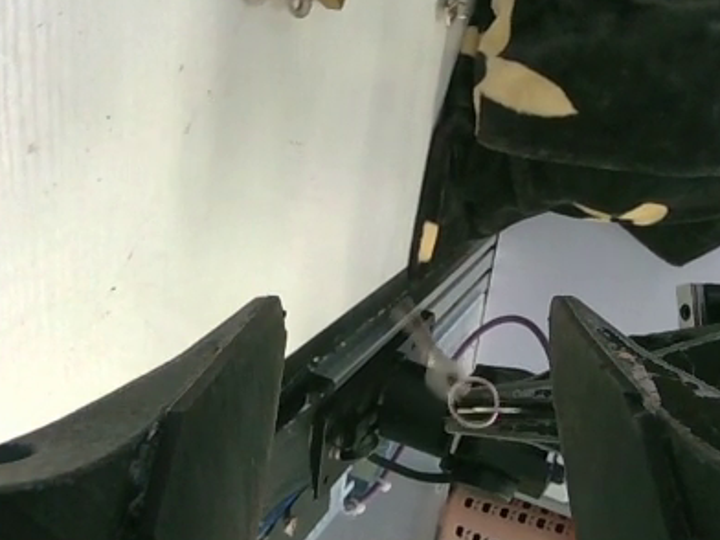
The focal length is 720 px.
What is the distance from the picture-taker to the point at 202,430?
0.317ft

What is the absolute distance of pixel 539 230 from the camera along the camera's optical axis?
79.7 cm

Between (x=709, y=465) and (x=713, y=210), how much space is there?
62.0 cm

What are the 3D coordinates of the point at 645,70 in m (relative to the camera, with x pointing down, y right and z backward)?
(-0.139, 0.200, -0.477)

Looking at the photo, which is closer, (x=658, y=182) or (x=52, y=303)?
(x=52, y=303)

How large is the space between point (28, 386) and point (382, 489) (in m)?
0.425

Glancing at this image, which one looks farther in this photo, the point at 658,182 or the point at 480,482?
the point at 658,182

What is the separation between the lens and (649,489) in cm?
8.0

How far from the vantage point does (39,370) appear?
0.256 m

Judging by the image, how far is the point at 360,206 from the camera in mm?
460

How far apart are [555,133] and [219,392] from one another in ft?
1.481

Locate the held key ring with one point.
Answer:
(472, 401)

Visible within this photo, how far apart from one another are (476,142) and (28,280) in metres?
0.380

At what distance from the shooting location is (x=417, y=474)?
51.9cm

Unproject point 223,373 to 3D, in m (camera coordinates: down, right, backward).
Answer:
(0.015, -0.019, -0.105)

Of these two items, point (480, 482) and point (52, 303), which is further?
point (480, 482)

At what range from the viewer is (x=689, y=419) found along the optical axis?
0.267 ft

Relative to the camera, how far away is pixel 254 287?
0.370 m
